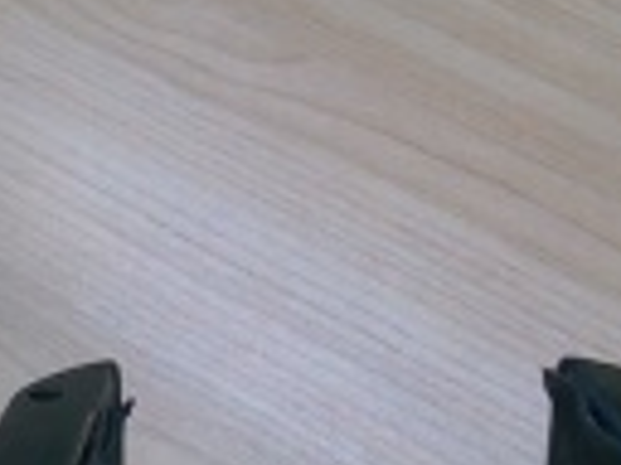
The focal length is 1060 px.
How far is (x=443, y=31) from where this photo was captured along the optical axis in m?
0.258

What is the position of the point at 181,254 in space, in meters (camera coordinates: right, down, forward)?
(-0.027, 0.005, 0.220)

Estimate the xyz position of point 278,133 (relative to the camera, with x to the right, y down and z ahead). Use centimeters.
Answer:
(-0.7, -2.2, 24.0)

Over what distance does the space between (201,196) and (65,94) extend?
0.153 ft

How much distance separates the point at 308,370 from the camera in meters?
0.203

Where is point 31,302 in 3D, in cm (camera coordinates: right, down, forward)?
(-5.8, 1.5, 21.4)

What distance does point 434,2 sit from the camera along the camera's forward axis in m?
0.264

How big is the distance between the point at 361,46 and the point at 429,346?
0.274 feet

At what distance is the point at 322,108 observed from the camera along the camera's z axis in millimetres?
244

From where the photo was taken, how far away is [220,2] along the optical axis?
0.877 feet

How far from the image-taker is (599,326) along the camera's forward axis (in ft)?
0.677

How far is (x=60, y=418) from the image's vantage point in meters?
0.090

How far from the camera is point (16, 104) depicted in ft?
0.817

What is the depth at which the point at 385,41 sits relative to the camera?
25.6cm
